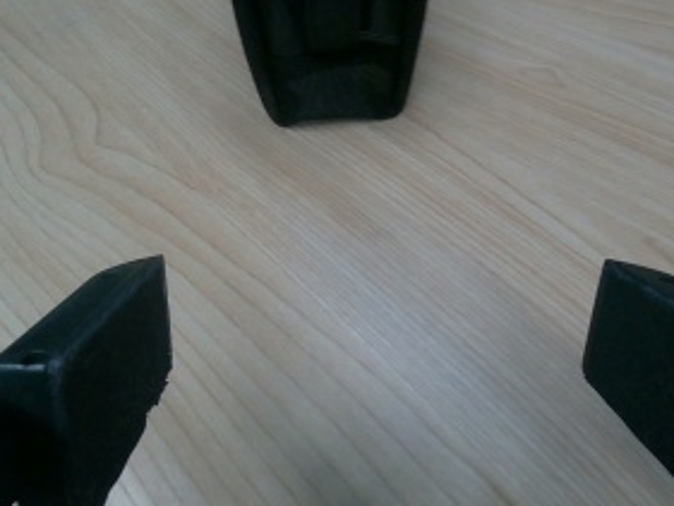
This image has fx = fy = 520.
pixel (332, 89) behind pixel (97, 291) (depth) (cm)	12.9
the black pencil case located at (332, 49) camera range (cm)	19.4
distance from pixel (620, 435) to the black pencil case located at (332, 49) (cm)	15.6
